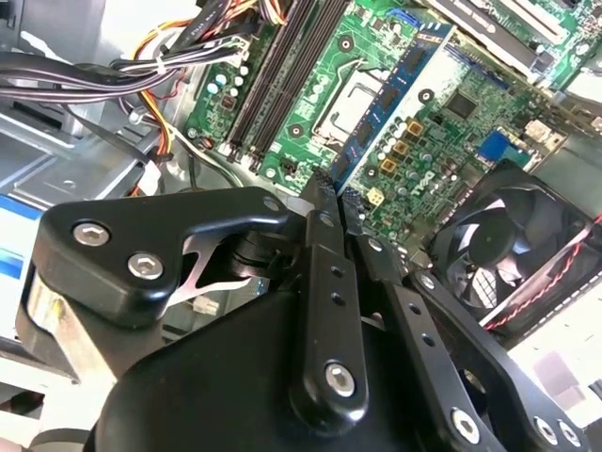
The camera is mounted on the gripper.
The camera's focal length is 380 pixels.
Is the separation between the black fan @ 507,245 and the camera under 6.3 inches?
No
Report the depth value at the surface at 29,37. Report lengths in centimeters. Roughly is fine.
23
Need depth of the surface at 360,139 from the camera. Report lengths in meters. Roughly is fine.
0.16
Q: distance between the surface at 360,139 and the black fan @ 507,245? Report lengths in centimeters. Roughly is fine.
13
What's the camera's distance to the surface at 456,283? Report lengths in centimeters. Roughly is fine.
27
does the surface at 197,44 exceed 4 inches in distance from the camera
Yes
